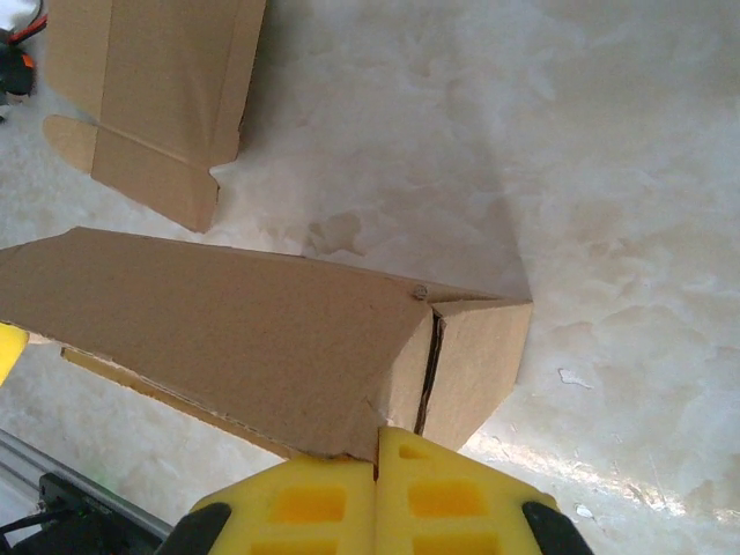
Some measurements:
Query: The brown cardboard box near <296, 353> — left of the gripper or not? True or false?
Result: true
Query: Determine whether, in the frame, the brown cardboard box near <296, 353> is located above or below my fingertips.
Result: above
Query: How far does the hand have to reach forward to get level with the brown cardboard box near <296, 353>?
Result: 0.006 meters
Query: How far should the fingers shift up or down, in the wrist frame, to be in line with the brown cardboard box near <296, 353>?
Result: up 0.021 meters
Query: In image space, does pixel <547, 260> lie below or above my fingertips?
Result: above
